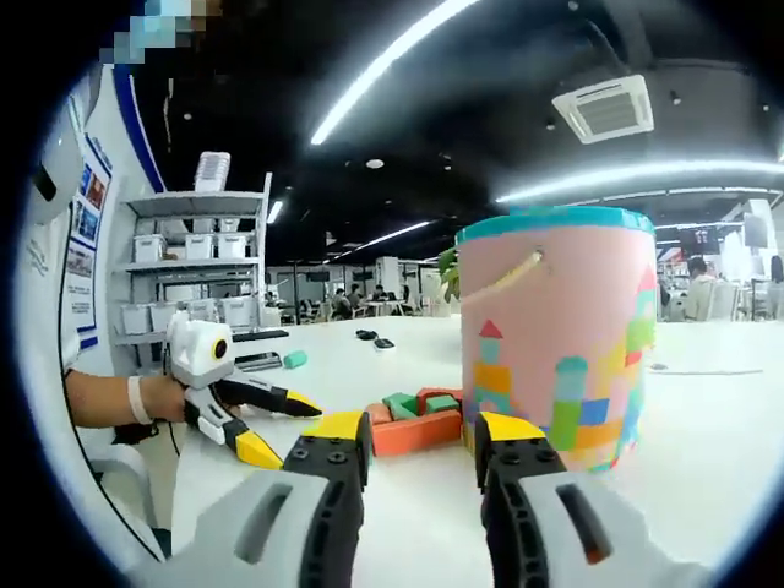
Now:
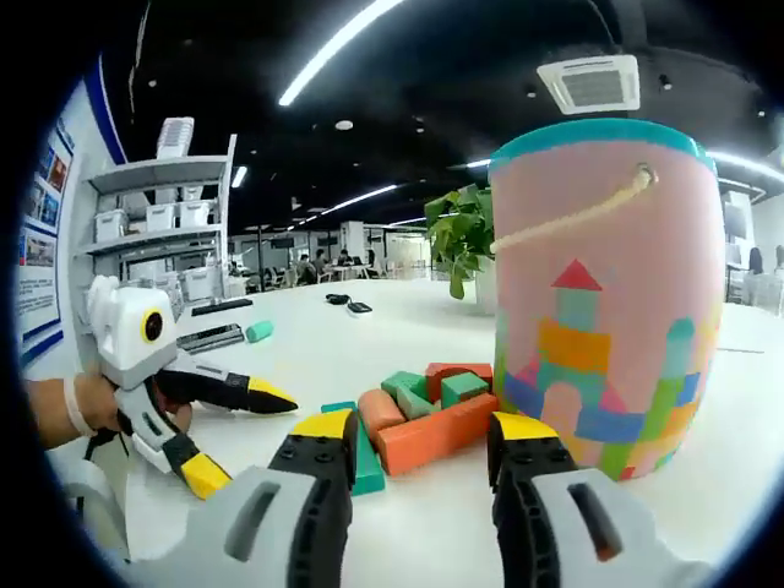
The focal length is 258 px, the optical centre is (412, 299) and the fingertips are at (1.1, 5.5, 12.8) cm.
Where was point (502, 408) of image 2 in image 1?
[464, 418]
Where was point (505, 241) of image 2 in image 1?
[462, 301]
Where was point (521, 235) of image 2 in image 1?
[469, 298]
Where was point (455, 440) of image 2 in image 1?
[427, 439]
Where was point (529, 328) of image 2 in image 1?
[471, 364]
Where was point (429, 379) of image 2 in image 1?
[419, 398]
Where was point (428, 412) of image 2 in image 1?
[407, 417]
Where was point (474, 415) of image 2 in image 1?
[443, 422]
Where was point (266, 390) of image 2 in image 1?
[300, 399]
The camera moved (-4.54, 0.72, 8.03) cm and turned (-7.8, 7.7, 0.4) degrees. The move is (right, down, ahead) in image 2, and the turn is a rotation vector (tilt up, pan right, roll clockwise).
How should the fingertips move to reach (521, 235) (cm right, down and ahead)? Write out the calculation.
Match in image 1: (469, 298)
Lens distortion: too large to triangulate
Estimated depth ~ 13.3 cm
Right of the camera ~ 6.1 cm
Down from the camera ~ -3.6 cm
From the fingertips = (right, down, depth) - fingertips = (6.1, -3.6, 13.3) - (1.1, 5.5, 12.8) = (5.0, -9.1, 0.5) cm
Between the fingers? no
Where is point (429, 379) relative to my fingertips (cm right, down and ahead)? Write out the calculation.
Match in image 1: (419, 398)
Lens distortion: small
Without the rotation = (419, 398) rotated by (7.8, -7.7, -0.4) degrees = (385, 360)
Parallax in x = 385 - 429 = -44 px
Pixels from centre = 385 - 412 = -27 px
Depth = (focal length * move right - pixels from centre * move ahead) / parallax = (258 * (-4.54) - (-27) * 8.03) / (-44) = (-1171.32 - (-216.81)) / (-44) = -954.51 / (-44) = 21.7 cm
Right of the camera ~ 1.4 cm
Down from the camera ~ 6.9 cm
From the fingertips = (right, down, depth) - fingertips = (1.4, 6.9, 21.7) - (1.1, 5.5, 12.8) = (0.3, 1.4, 8.9) cm
Between the fingers? no
